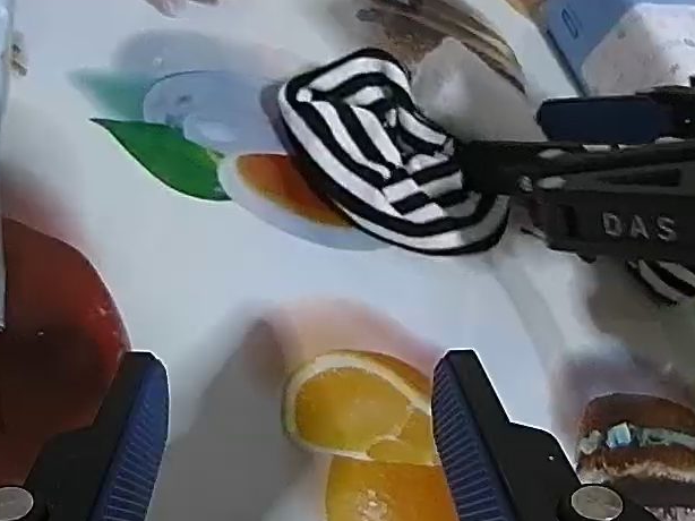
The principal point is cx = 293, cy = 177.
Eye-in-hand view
> Where would the floppy black-and-white striped sock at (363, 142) be in the camera's coordinate system (x right, y down, z forward)? Give x, y, z in centimetres.
(2.2, -1.5, 22.3)
